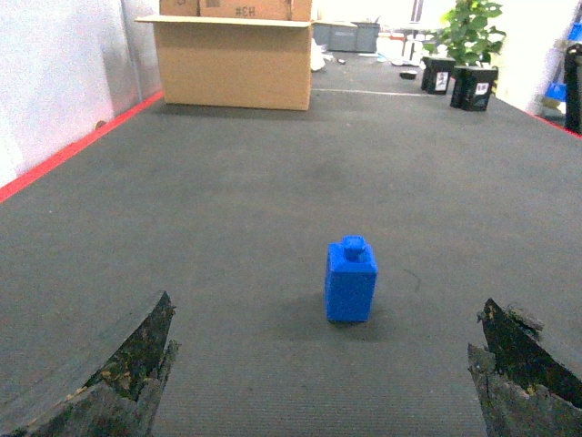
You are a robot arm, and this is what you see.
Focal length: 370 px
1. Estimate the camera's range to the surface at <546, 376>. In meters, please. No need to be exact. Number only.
0.07
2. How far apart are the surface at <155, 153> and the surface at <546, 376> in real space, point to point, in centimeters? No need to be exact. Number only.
84
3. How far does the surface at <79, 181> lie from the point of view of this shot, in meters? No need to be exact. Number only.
0.67
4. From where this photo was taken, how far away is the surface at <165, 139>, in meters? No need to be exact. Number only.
0.88
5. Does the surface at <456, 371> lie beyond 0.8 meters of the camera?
no
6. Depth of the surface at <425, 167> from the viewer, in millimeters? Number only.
794
